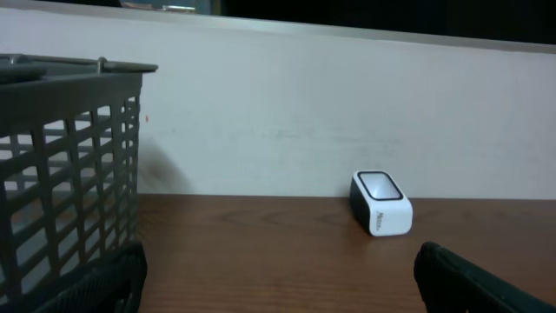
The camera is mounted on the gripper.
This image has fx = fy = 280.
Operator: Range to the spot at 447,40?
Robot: around 24.0 inches
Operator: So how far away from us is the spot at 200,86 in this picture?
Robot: around 22.5 inches
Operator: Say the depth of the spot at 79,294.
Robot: around 2.6 inches
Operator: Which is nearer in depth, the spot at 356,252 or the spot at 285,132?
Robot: the spot at 356,252
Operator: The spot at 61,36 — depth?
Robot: around 20.7 inches
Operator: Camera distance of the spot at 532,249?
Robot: around 20.2 inches
